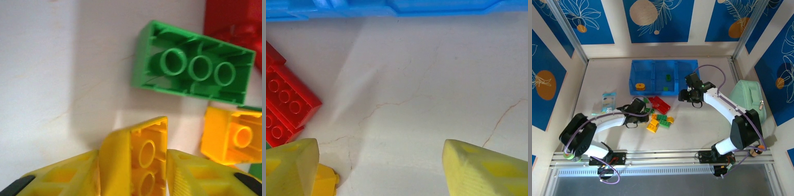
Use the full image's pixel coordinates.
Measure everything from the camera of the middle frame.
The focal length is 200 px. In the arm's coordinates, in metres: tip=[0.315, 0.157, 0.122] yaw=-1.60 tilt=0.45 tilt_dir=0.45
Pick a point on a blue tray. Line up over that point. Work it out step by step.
Blue tray: at (420, 1)
Spot straight below the gripper: (404, 103)
Error right in the picture ~ 0.016 m
Error up in the picture ~ 0.082 m
Picture right, in the arm's axes = (cos(yaw), sin(yaw)) = (cos(-1.60), sin(-1.60)) = (-0.029, -1.000)
Picture up, in the arm's axes = (-sin(yaw), cos(yaw)) = (1.000, -0.029)
Move = error right * picture right + error up * picture up = 0.016 * (-0.029, -1.000) + 0.082 * (1.000, -0.029) = (0.082, -0.018) m
Target = tip + move = (0.315, 0.157) + (0.082, -0.018) = (0.397, 0.139) m
Distance to move = sqrt(0.082**2 + (-0.018)**2) = 0.084 m
Lined up already (within 0.02 m)? 0.084 >= 0.02, so no
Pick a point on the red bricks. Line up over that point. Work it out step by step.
Red bricks: at (270, 92)
Spot straight below the gripper: (404, 103)
Error right in the picture ~ -0.136 m
Error up in the picture ~ 0.008 m
Picture right, in the arm's axes = (cos(yaw), sin(yaw)) = (cos(-1.60), sin(-1.60)) = (-0.029, -1.000)
Picture up, in the arm's axes = (-sin(yaw), cos(yaw)) = (1.000, -0.029)
Move = error right * picture right + error up * picture up = -0.136 * (-0.029, -1.000) + 0.008 * (1.000, -0.029) = (0.012, 0.136) m
Target = tip + move = (0.315, 0.157) + (0.012, 0.136) = (0.327, 0.293) m
Distance to move = sqrt(0.012**2 + 0.136**2) = 0.137 m
Lined up already (within 0.02 m)? 0.137 >= 0.02, so no
